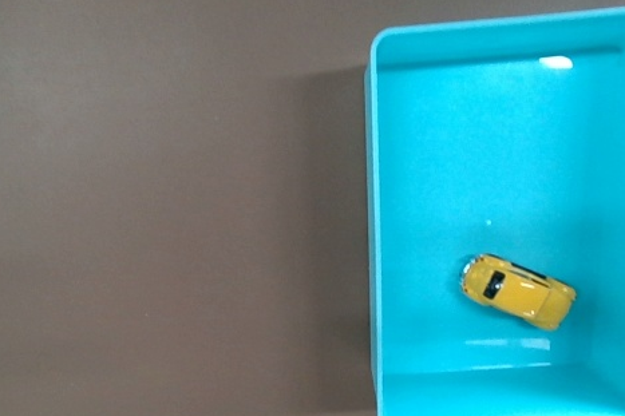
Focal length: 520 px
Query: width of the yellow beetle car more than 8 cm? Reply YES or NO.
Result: NO
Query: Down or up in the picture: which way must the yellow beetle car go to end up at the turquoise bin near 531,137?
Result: up
